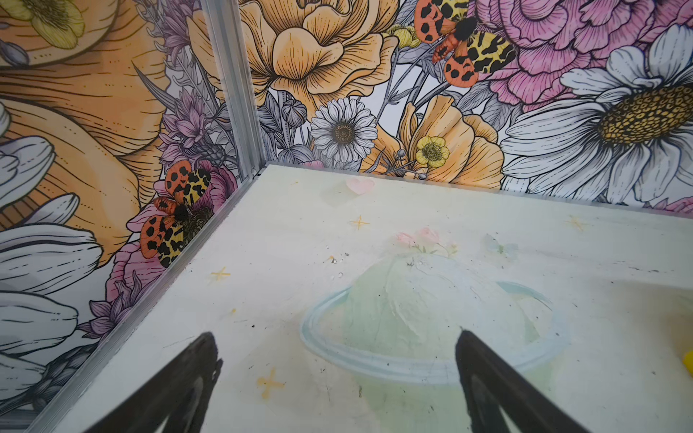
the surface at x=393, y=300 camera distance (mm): 277
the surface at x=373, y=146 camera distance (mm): 471
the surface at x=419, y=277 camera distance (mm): 301
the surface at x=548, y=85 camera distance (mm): 362
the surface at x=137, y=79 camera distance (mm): 268
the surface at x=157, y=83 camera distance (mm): 292
